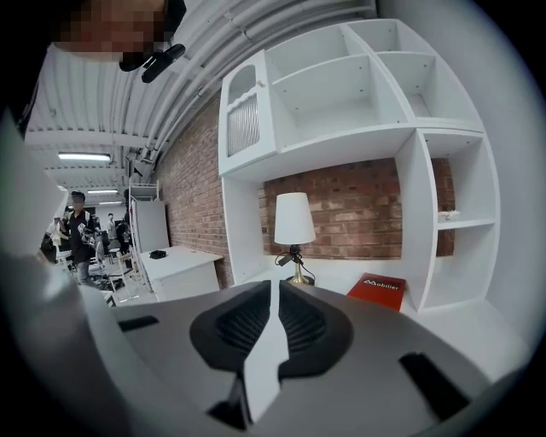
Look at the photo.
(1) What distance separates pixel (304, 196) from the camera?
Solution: 45.7 cm
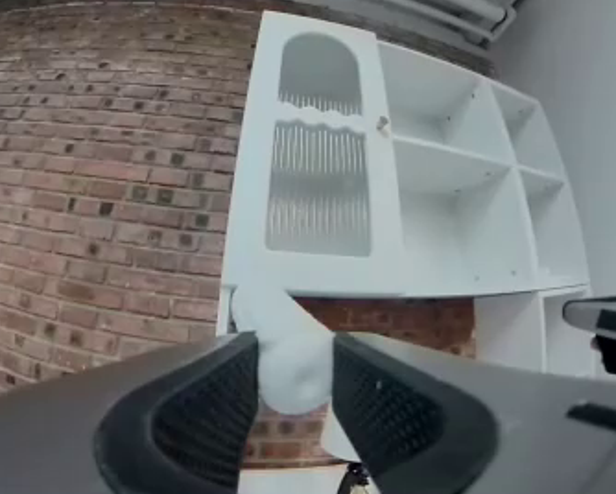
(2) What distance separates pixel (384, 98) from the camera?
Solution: 55.4 cm
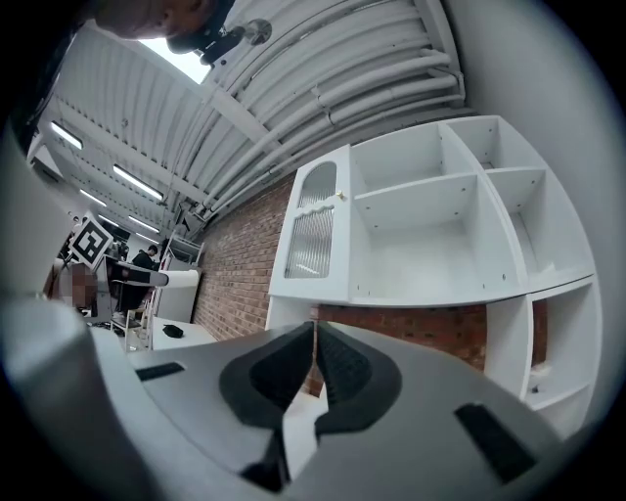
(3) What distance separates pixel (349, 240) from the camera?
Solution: 40.3 cm
